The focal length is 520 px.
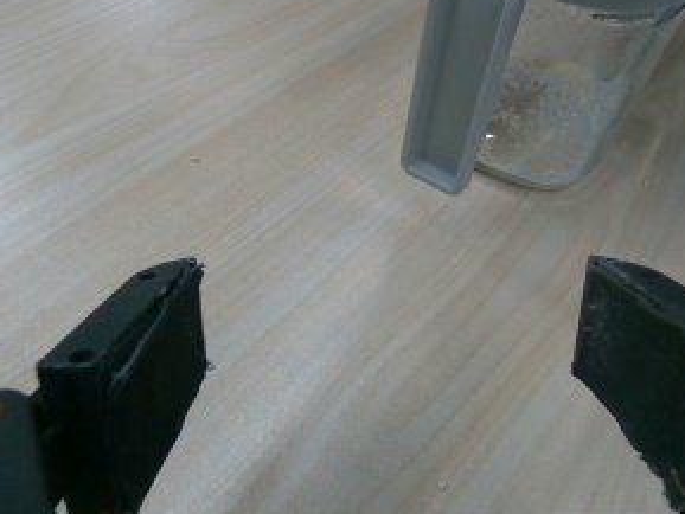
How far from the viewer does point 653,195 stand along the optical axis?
0.614 ft

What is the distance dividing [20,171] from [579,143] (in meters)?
0.199

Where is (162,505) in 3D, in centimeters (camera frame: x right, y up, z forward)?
(-4.2, -5.9, 12.2)

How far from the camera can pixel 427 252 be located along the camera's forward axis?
0.557 feet

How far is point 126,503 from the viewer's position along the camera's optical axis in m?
0.069

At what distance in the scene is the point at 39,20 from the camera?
0.256 metres

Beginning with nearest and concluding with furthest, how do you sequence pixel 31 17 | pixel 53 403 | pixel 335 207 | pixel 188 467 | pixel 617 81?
pixel 53 403, pixel 188 467, pixel 617 81, pixel 335 207, pixel 31 17

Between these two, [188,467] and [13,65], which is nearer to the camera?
[188,467]

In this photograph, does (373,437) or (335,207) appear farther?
(335,207)

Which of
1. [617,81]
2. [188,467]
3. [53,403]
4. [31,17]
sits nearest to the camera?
[53,403]

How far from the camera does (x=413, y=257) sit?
6.63 inches

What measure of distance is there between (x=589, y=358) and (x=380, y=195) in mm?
105

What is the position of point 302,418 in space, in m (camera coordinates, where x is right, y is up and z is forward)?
(-0.010, -0.042, 0.136)

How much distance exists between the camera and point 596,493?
125 millimetres

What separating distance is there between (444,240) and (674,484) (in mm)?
108

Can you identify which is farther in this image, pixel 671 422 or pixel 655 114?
pixel 655 114

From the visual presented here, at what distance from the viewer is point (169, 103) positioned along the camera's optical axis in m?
0.216

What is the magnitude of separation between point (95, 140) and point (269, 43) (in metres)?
0.095

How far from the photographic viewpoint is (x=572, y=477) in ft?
0.418

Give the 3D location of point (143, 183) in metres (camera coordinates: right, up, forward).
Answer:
(-0.072, 0.027, 0.187)

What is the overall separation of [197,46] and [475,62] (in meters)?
0.163

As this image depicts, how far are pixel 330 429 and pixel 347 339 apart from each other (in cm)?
2.7

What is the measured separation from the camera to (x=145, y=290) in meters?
0.083
